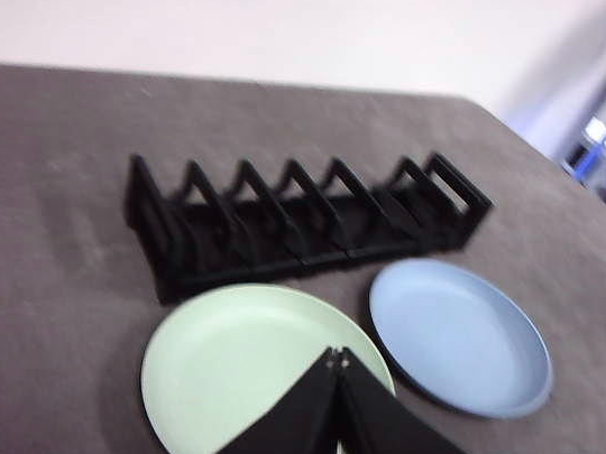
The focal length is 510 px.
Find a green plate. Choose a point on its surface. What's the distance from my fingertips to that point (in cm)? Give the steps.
Where the fingertips would meet: at (337, 364), depth ≈ 13.3 cm
Green plate: at (259, 374), depth ≈ 42.7 cm
Forward = object depth − fingertip depth = 42.7 − 13.3 = 29.4 cm
Right of the fingertips ≈ -6.5 cm
Down from the fingertips ≈ 6.8 cm
Straight-line distance = √(forward² + right² + down²) = √(29.4² + (-6.5)² + 6.8²) = 30.9 cm
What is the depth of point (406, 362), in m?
0.487
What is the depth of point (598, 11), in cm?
119.5
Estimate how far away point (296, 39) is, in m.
0.825
